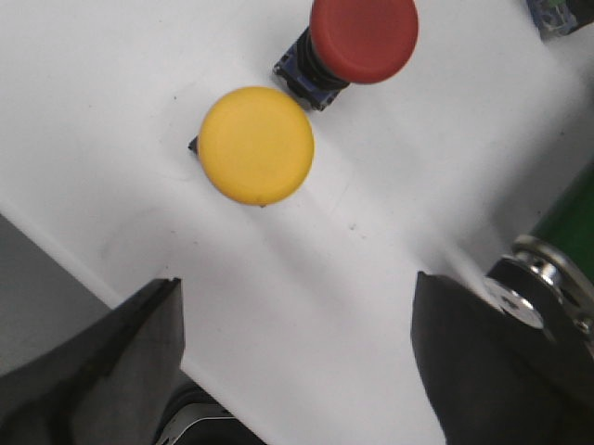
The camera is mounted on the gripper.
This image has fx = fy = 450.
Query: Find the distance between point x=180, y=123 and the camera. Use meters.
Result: 0.215 m.
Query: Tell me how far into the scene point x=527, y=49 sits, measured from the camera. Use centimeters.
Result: 25.3 cm.
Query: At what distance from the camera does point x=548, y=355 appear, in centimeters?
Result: 7.8 cm.
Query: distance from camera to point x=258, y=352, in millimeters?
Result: 227 mm.
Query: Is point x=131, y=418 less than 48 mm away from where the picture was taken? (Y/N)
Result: N.
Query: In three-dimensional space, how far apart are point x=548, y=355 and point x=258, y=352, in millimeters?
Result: 169 mm.
